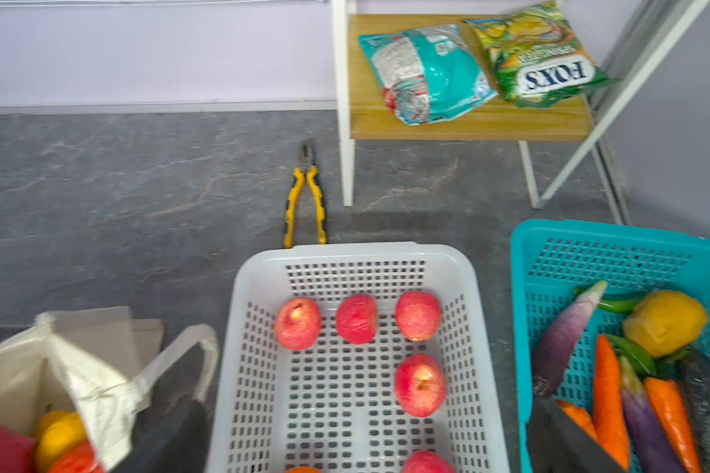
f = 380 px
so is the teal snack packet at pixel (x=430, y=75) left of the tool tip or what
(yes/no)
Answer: no
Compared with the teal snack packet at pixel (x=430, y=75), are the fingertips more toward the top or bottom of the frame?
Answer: bottom
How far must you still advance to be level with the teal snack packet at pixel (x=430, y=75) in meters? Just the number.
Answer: 0.382
